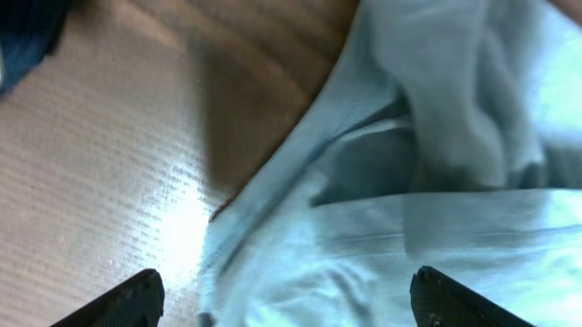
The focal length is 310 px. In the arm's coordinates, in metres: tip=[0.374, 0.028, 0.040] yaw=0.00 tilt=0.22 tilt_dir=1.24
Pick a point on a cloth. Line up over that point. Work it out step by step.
Cloth: at (427, 172)
Where the gripper would land: (278, 220)
Gap right in the image ≈ 0.067 m
Gap up in the image ≈ 0.022 m
Image right, in the arm's axes = (cos(yaw), sin(yaw)) = (cos(0.00), sin(0.00)) = (1.000, 0.000)
Image up, in the arm's axes = (-sin(yaw), cos(yaw)) = (0.000, 1.000)
Move = gap right · image right + gap up · image up = 0.067 · (1.000, 0.000) + 0.022 · (0.000, 1.000) = (0.067, 0.022) m
Target = tip + move = (0.374, 0.028) + (0.067, 0.022) = (0.441, 0.050) m
Distance to move = √(0.067² + 0.022²) = 0.071 m
Lined up to begin with (within 0.02 m)? 0.071 ≥ 0.02, so no
